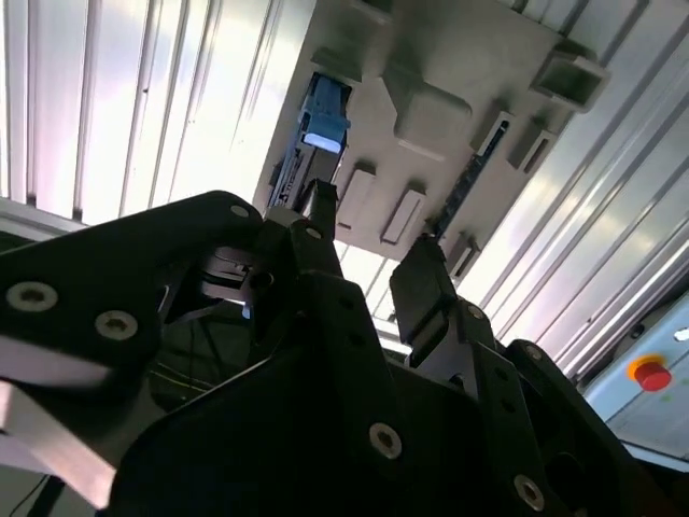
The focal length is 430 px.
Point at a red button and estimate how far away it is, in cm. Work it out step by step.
Location: (651, 376)
Endpoints: (641, 387), (662, 366)
Size in the image = √((662 − 641)² + (387 − 366)²) = 30 px
Physical size ≈ 2.9 cm
Depth = focal length × physical size / size in the image = 430 × 2.9 / 30 = 41.6 cm
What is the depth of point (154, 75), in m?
0.33
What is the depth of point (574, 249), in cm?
40.6
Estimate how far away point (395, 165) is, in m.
0.35
